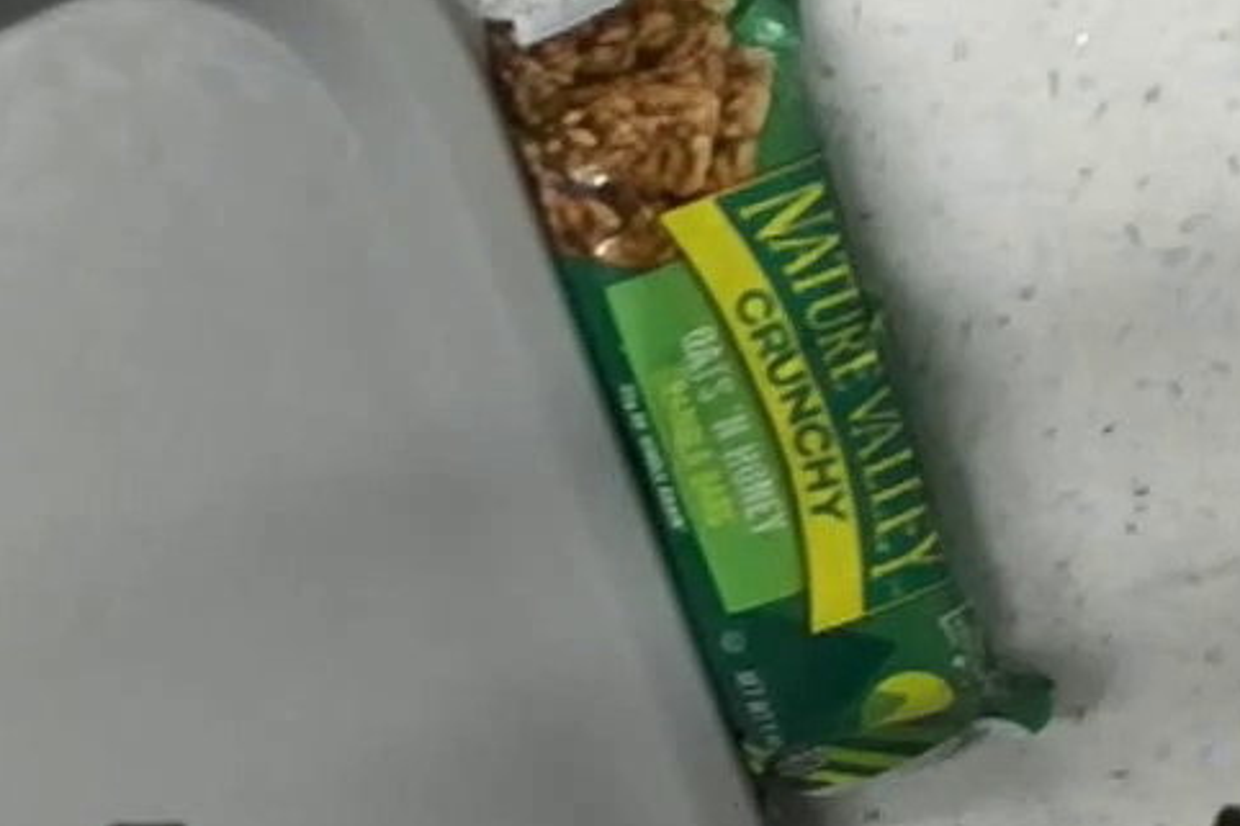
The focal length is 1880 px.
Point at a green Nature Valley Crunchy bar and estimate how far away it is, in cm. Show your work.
Position in the image: (721, 297)
Endpoints: (617, 414), (886, 318)
Apparent span = sqrt((886 - 617)^2 + (414 - 318)^2) = 286 px
Real span ≈ 4.1 cm
Distance from the camera = focal length * real span / apparent span = 1880 * 4.1 / 286 = 27.0 cm
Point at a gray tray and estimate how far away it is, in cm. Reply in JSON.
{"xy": [11, 227], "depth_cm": 29.3}
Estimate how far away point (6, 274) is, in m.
0.295
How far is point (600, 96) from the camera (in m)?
0.270
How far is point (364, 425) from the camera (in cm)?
29.8
